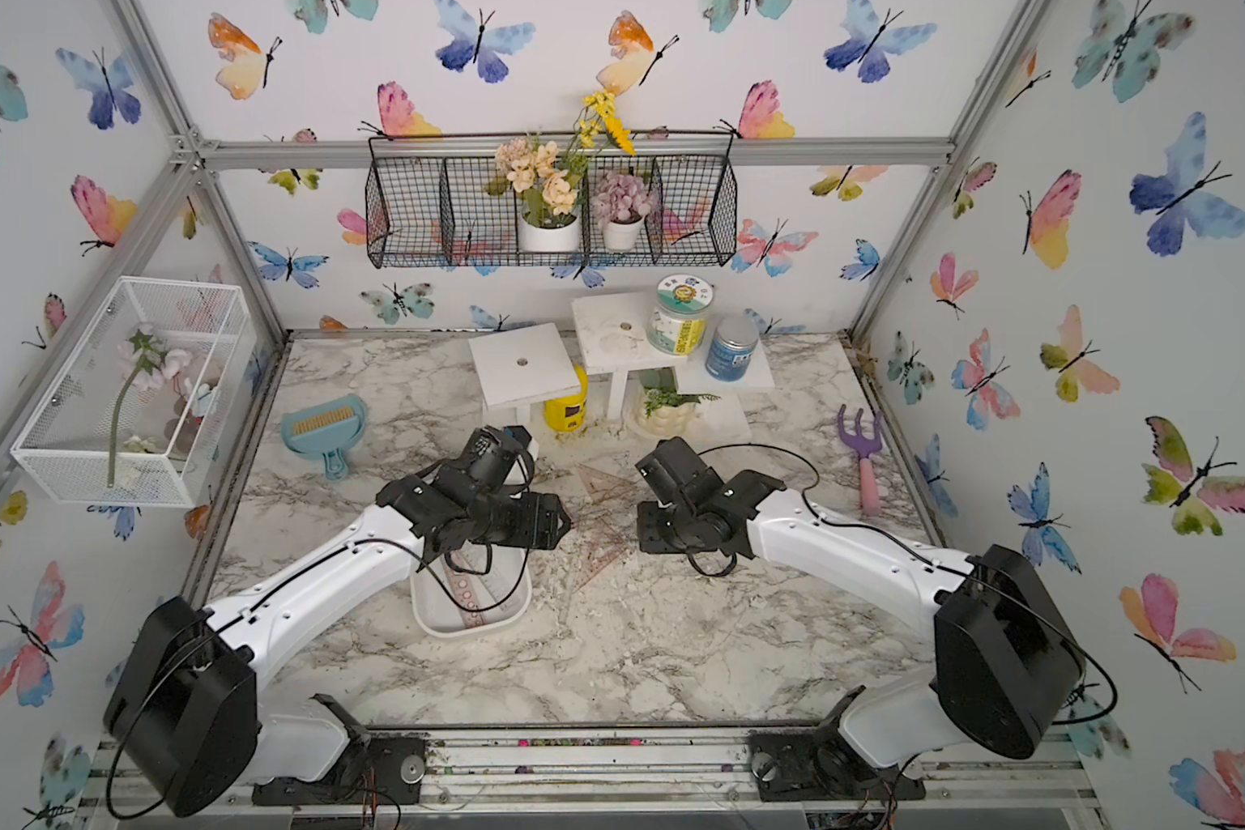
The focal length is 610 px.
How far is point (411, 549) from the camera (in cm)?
54.1
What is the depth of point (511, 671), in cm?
83.4
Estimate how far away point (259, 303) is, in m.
1.182
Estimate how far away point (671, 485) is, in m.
0.693
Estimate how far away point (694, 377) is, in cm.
96.0
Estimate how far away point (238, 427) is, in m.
1.155
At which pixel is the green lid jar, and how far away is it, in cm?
(678, 322), 84.0 cm
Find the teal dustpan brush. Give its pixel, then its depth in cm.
(315, 432), 106.5 cm
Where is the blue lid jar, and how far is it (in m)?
(728, 355), 0.903 m
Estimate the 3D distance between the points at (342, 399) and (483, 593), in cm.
46.3
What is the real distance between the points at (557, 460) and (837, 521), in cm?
55.4
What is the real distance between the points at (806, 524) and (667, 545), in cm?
24.5
